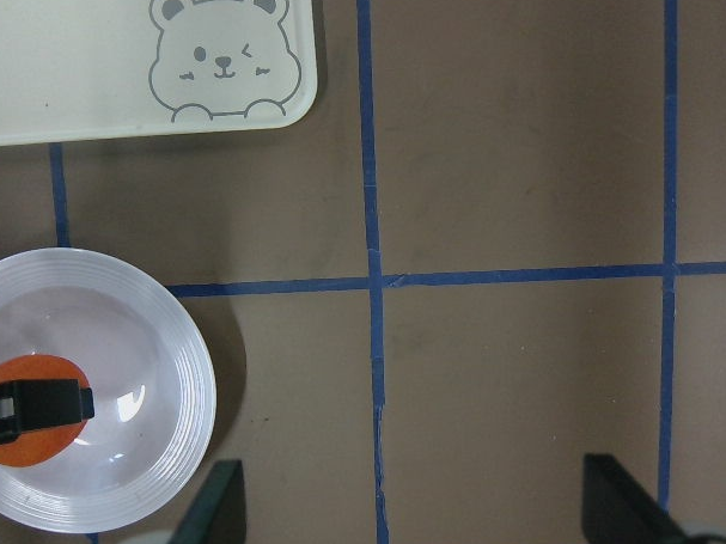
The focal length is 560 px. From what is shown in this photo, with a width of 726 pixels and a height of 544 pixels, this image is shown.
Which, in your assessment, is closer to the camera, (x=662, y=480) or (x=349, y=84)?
(x=349, y=84)

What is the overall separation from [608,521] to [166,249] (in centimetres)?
39.0

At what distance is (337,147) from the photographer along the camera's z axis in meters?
0.438

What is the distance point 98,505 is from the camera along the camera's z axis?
446 millimetres

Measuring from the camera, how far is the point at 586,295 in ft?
1.485

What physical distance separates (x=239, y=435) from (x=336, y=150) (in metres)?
0.248

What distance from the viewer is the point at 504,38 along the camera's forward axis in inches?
16.86

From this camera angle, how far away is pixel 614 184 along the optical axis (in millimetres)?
442

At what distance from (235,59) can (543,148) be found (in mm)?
250

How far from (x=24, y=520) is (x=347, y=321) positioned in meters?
0.298

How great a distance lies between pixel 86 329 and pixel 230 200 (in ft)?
0.506

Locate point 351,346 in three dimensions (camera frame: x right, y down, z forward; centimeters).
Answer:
(-1.0, 6.1, 45.7)

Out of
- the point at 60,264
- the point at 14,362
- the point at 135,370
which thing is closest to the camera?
the point at 14,362

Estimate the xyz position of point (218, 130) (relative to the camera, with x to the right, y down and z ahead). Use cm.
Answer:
(-11.2, -10.9, 43.1)

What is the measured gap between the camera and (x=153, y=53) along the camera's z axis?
42.6 centimetres

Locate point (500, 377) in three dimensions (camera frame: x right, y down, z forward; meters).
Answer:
(0.114, 0.087, 0.461)

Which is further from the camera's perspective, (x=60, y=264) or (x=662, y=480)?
(x=662, y=480)

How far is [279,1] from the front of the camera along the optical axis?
0.423 meters

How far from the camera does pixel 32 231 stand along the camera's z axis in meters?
0.445

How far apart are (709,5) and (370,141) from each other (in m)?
0.284

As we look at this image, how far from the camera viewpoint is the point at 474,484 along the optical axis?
18.56 inches

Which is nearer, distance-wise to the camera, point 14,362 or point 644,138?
point 14,362

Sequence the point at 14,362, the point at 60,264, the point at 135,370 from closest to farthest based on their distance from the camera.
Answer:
the point at 14,362 < the point at 60,264 < the point at 135,370
